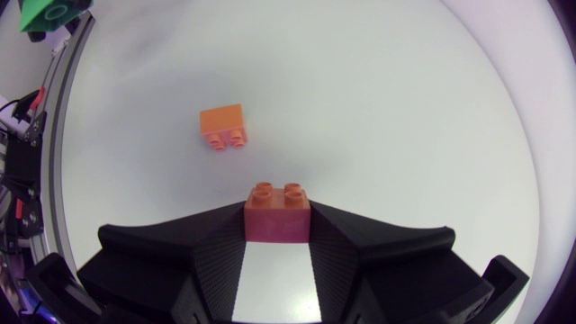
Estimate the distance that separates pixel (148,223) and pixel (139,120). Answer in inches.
4.0 in.
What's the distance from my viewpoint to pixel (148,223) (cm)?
14.1 cm.
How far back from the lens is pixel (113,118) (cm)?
16.7 cm.
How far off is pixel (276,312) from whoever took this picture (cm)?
12.8 cm.
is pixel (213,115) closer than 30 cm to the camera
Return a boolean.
True
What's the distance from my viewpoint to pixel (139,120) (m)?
0.168 m.
